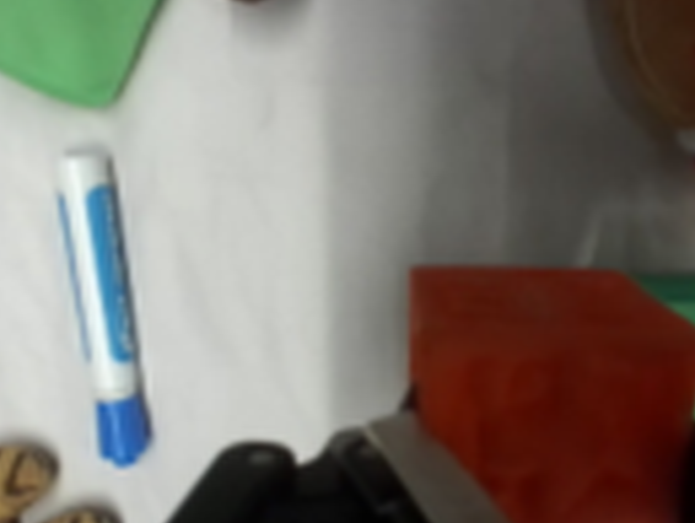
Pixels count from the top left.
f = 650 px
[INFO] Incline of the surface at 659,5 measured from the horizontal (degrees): 58°
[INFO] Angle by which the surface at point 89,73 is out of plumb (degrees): 48°
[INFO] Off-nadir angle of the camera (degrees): 10°
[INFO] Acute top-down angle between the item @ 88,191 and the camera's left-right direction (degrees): 86°
